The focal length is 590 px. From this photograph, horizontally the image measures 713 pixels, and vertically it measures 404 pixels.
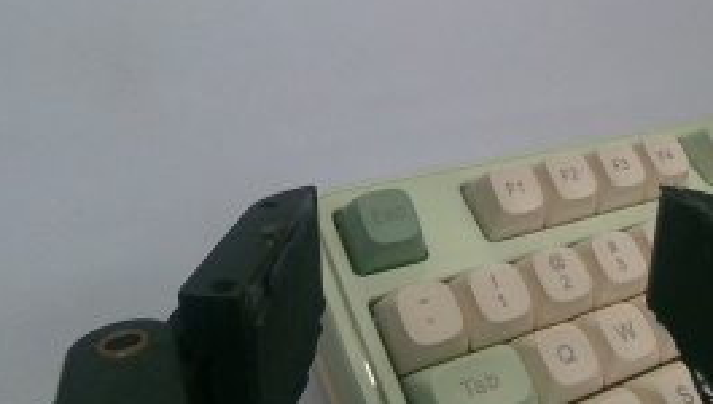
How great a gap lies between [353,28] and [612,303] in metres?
0.170

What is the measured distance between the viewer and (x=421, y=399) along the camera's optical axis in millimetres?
122

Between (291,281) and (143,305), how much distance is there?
0.310 feet

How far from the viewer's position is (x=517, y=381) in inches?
4.88

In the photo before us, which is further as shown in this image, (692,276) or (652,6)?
(652,6)

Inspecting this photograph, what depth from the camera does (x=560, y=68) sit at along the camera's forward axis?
0.861ft

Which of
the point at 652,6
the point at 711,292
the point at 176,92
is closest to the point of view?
the point at 711,292

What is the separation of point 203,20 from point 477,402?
0.198 metres

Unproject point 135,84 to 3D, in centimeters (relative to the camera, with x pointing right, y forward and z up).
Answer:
(-7.8, 22.2, 4.2)

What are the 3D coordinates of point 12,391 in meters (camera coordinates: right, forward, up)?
(-0.081, 0.147, -0.045)

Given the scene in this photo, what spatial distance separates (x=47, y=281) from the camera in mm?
167

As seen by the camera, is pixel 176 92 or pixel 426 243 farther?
pixel 176 92

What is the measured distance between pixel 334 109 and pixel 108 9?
10.3 cm

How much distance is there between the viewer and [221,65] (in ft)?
0.772

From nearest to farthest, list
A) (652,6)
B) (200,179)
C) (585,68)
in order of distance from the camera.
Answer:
(200,179), (585,68), (652,6)

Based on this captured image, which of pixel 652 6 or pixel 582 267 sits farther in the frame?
pixel 652 6

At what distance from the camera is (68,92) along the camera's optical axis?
8.49 inches

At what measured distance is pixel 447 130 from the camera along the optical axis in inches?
8.87

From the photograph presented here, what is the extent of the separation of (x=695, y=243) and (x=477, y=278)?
57 mm

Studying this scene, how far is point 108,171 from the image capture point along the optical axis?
194 mm

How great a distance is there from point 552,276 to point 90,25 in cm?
20.1

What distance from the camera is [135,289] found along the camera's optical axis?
0.168 meters

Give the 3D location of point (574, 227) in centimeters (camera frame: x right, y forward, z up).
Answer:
(6.1, 15.8, -0.7)
